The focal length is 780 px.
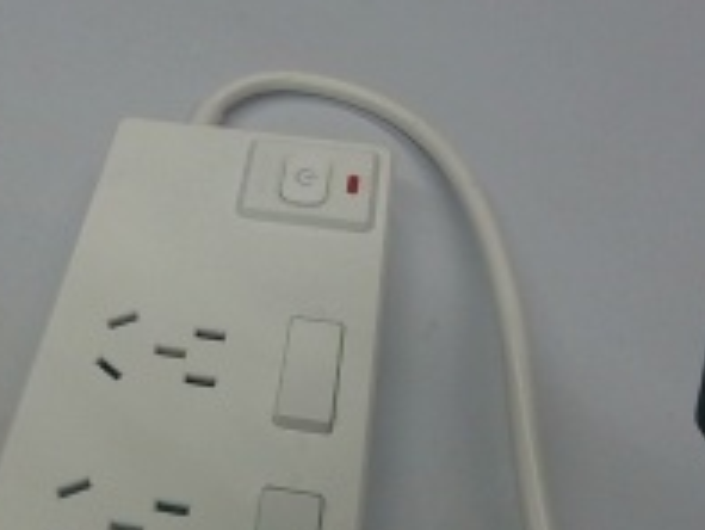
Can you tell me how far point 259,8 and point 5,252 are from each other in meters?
0.138

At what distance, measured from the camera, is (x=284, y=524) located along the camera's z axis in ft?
0.564

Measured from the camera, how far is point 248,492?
6.90 inches

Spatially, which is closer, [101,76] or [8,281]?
[8,281]

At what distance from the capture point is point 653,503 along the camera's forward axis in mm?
209

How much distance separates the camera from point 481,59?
29.2 cm

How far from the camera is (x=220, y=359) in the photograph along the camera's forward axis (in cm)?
19.2

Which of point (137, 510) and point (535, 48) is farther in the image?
point (535, 48)

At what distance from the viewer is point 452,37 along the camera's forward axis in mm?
296

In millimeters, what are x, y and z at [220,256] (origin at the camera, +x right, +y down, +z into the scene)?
(-36, -2, 208)

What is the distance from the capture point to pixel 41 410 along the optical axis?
18.1cm

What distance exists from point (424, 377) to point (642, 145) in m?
0.118

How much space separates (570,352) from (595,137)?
0.274 ft

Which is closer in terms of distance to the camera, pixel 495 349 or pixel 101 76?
pixel 495 349

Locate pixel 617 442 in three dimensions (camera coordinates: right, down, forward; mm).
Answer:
(68, 46, 217)

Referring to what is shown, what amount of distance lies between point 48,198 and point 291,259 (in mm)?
91

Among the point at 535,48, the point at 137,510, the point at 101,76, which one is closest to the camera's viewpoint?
the point at 137,510

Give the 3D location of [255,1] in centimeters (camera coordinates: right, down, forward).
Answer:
(-3.8, -10.3, 29.9)

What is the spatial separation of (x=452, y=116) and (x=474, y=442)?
11.6 cm

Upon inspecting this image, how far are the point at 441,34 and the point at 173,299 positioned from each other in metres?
0.158

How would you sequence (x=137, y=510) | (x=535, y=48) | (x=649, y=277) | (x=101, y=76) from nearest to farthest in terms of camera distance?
(x=137, y=510)
(x=649, y=277)
(x=101, y=76)
(x=535, y=48)

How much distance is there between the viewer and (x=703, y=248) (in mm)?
253

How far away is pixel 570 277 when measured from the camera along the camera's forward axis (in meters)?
0.243
